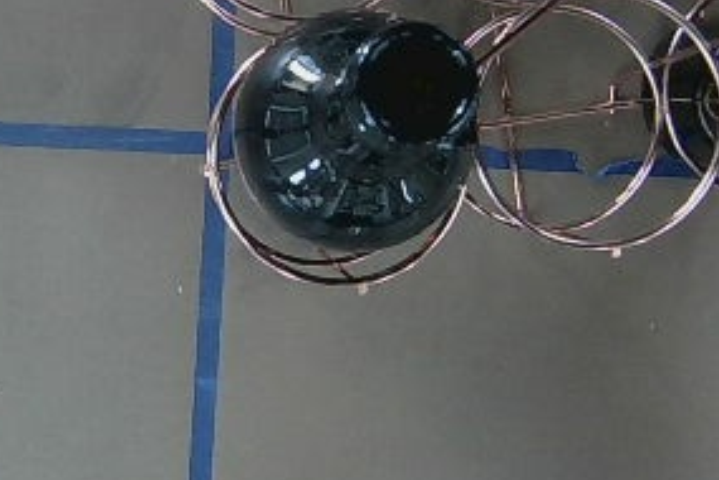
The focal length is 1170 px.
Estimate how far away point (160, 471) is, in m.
0.507
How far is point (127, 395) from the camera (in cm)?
50.4
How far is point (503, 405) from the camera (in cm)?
50.6
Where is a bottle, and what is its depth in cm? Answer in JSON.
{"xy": [319, 87], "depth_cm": 30.1}
